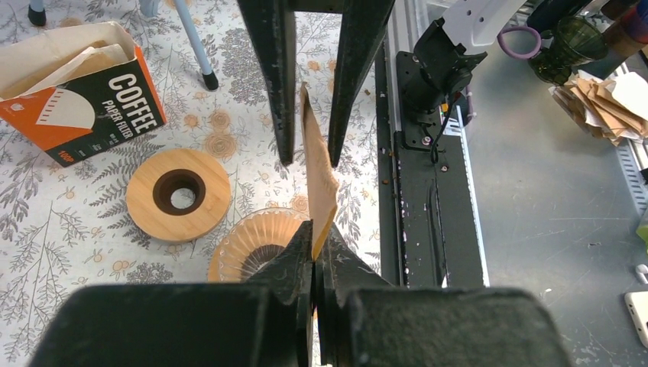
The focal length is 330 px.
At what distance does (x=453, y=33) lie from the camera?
0.419 meters

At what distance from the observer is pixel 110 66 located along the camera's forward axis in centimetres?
34.8

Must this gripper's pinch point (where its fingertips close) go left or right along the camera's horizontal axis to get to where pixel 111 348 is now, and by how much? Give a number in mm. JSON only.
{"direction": "left", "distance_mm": 17}

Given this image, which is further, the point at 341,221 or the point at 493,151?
the point at 493,151

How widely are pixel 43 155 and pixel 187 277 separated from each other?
23.9 cm

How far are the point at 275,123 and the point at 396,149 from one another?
0.411 meters

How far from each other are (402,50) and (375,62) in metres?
0.064

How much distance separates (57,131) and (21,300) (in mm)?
185

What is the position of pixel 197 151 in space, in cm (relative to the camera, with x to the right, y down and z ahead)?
(-16.6, -4.7, 42.5)

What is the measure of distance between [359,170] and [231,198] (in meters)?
0.190

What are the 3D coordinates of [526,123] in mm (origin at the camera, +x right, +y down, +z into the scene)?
(376, -119, 610)

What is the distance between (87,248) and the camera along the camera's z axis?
14.91 inches

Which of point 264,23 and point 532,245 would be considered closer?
point 264,23

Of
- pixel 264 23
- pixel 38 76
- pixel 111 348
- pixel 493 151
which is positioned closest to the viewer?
pixel 111 348

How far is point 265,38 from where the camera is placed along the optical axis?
0.386ft

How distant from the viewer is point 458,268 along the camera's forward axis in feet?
1.536

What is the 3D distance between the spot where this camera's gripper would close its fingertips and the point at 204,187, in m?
0.300

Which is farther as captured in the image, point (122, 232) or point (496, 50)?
point (496, 50)

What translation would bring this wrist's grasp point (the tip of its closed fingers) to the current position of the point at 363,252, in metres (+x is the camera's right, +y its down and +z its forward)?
(0.054, 0.071, 0.301)

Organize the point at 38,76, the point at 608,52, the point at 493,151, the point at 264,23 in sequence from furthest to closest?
the point at 608,52 > the point at 493,151 > the point at 38,76 > the point at 264,23

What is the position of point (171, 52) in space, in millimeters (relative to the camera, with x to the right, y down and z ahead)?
(-237, -207, 502)

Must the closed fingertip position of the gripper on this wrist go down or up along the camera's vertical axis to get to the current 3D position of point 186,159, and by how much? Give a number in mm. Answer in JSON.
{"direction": "up", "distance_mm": 54}

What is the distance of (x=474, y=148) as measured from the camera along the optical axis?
0.559 meters

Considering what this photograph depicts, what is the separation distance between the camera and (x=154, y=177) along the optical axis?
1.314 ft

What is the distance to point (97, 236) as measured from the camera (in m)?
0.386

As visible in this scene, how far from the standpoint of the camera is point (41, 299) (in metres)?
0.351

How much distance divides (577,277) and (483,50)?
0.381 metres
